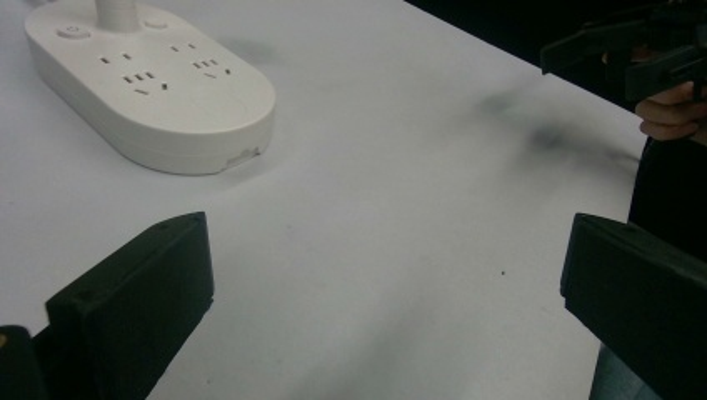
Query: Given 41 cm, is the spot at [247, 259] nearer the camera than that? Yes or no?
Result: Yes.
